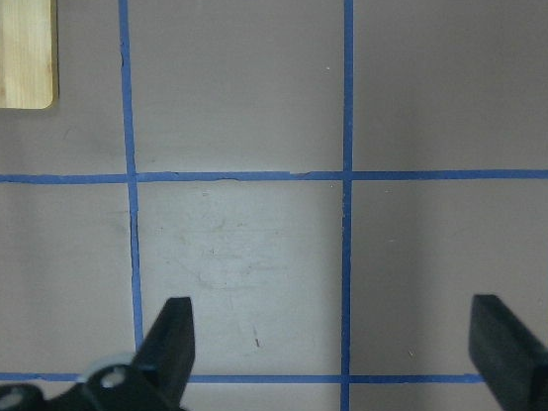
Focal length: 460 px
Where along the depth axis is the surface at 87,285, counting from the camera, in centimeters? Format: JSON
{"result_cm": 53.0}
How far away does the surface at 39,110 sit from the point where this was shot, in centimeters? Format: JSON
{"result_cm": 51.7}
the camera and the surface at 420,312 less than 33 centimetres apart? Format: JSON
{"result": false}
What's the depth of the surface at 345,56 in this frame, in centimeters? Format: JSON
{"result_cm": 49.3}
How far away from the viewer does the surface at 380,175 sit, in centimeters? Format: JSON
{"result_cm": 50.1}
